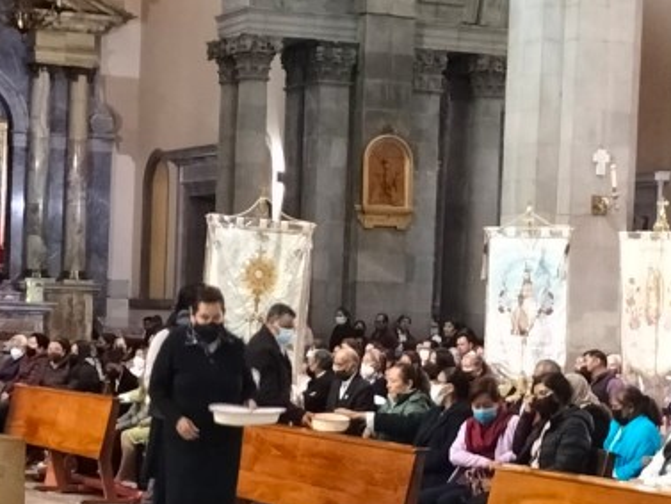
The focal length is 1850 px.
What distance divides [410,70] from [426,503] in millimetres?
15452

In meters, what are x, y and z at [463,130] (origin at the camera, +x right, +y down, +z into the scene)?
(1.91, -1.81, 28.09)

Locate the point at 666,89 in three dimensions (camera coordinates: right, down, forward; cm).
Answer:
(608, -297, 3488)

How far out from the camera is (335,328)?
24736 millimetres

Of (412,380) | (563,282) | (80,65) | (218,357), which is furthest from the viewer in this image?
(80,65)

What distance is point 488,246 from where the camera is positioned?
1865cm

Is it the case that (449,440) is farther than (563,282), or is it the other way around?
(563,282)

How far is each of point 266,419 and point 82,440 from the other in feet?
17.4

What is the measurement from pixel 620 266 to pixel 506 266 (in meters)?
1.57

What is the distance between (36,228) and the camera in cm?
3304

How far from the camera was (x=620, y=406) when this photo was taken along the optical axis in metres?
12.1

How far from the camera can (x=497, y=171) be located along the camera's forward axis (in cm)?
2830

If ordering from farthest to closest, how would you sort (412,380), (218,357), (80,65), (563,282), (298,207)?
(80,65) > (298,207) > (563,282) > (412,380) > (218,357)

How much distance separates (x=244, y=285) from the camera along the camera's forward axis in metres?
18.0

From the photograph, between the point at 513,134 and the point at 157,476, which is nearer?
the point at 157,476

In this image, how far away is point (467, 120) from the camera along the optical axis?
91.9ft

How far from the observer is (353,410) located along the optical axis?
550 inches

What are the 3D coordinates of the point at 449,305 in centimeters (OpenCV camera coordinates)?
(174, 82, 2858)

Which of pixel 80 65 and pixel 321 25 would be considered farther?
pixel 80 65

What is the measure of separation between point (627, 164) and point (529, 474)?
10655mm

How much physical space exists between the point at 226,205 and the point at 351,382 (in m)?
12.7

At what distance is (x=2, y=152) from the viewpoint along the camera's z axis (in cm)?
3310

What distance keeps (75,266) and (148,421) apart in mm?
18169
